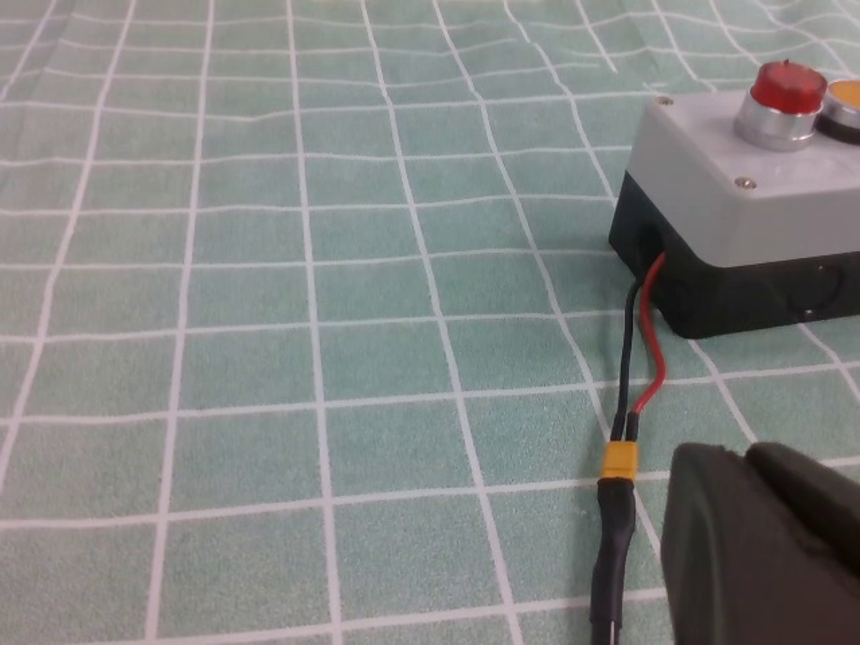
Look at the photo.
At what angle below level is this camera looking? around 42 deg
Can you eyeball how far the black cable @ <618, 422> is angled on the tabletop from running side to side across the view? around 76 deg
